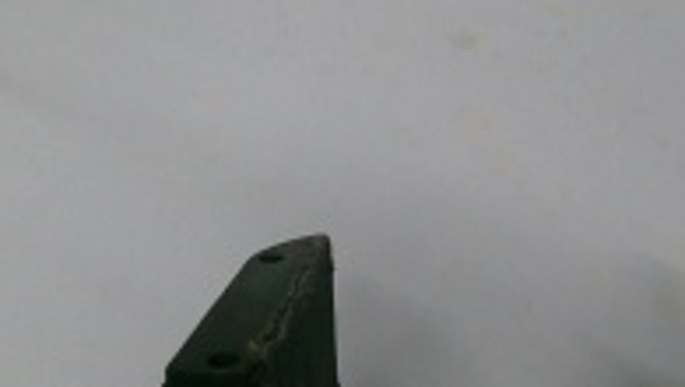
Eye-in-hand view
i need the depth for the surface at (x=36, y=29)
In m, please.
0.175 metres
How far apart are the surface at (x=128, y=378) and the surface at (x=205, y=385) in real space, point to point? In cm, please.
6.0 centimetres
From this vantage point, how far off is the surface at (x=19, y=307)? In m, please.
0.134 metres
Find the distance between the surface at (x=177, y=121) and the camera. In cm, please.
15.6 centimetres
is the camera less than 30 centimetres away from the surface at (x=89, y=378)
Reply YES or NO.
YES
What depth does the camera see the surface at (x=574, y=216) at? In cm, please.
13.4 centimetres
